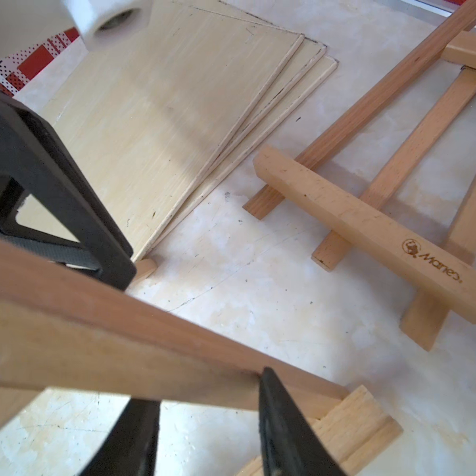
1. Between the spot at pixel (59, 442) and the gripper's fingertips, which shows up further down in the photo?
The spot at pixel (59, 442).
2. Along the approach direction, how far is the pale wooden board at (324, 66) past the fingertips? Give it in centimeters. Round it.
29 centimeters.
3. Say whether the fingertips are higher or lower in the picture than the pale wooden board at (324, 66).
Lower.
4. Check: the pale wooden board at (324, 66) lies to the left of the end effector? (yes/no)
No.
